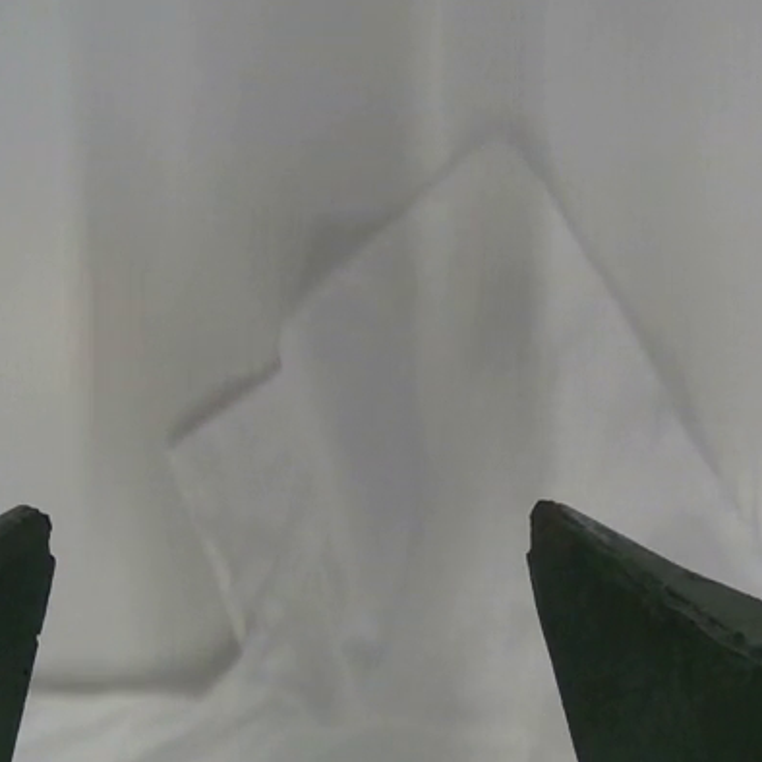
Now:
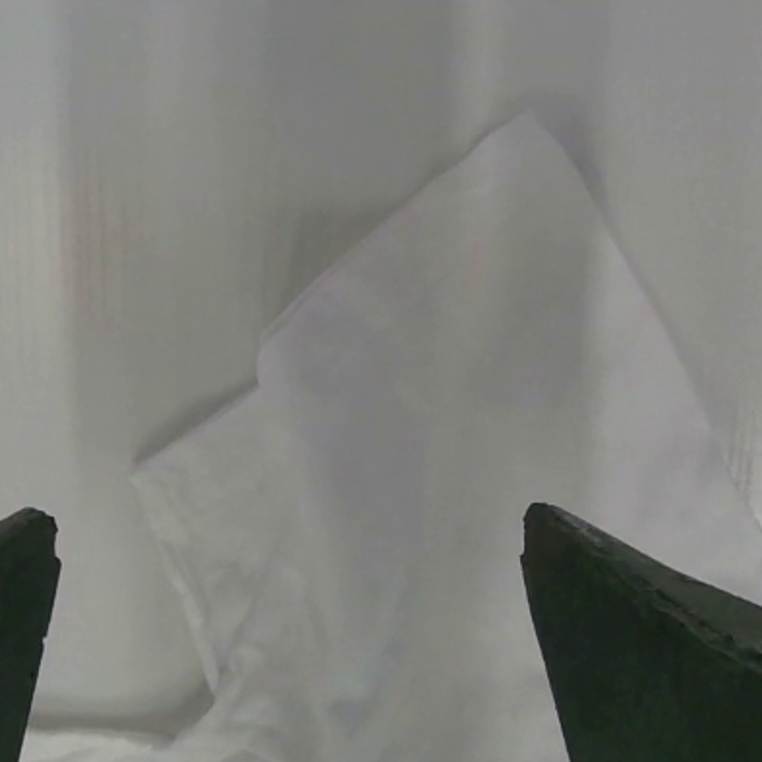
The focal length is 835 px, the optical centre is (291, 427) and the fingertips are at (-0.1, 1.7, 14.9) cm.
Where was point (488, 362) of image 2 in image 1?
[477, 346]
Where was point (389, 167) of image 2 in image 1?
[385, 184]
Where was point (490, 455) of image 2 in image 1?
[482, 425]
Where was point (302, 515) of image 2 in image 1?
[320, 480]
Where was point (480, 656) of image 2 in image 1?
[479, 597]
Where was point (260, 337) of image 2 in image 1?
[280, 327]
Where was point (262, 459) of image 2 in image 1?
[285, 432]
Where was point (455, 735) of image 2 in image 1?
[459, 670]
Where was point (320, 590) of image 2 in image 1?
[336, 546]
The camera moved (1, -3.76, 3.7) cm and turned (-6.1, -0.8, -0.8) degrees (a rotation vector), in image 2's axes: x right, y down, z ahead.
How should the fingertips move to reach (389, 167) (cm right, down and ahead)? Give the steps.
Match in image 1: (385, 184)
Lens distortion: small
Corrected for the turn = (385, 184) rotated by (6.1, 0.8, 0.8) degrees = (405, 85)
Shift in y = 85 − 167 = -82 px
Pixels from centre = 85 − 427 = -342 px
Depth = (focal length × move down − pixels from centre × move ahead) ÷ shift = (835 × (-3.76) − (-342) × 3.7) ÷ (-82) = (-3139.6 − (-1265.4)) ÷ (-82) = -1874.2 ÷ (-82) = 22.9 cm
Right of the camera = (x − centre x) × depth ÷ focal length = (389 − 291) × 22.9 ÷ 835 = 2.7 cm
Down from the camera = (y − centre y) × depth ÷ focal length = (167 − 427) × 22.9 ÷ 835 = -7.1 cm
Offset = (right, down, depth) − fingertips = (2.7, -7.1, 22.9) − (-0.1, 1.7, 14.9) = (2.8, -8.8, 8.0) cm
Between the fingers? no
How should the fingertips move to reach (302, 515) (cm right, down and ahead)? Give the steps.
Match in image 1: (320, 480)
Lens distortion: small
Corrected for the turn = (320, 480) rotated by (6.1, 0.8, 0.8) degrees = (332, 391)
Shift in y = 391 − 515 = -124 px
Pixels from centre = 391 − 427 = -36 px
Depth = (focal length × move down − pixels from centre × move ahead) ÷ shift = (835 × (-3.76) − (-36) × 3.7) ÷ (-124) = (-3139.6 − (-133.2)) ÷ (-124) = -3006.4 ÷ (-124) = 24.2 cm
Right of the camera = (x − centre x) × depth ÷ focal length = (302 − 291) × 24.2 ÷ 835 = 0.3 cm
Down from the camera = (y − centre y) × depth ÷ focal length = (515 − 427) × 24.2 ÷ 835 = 2.6 cm
Offset = (right, down, depth) − fingertips = (0.3, 2.6, 24.2) − (-0.1, 1.7, 14.9) = (0.4, 0.9, 9.3) cm
Between the fingers? no
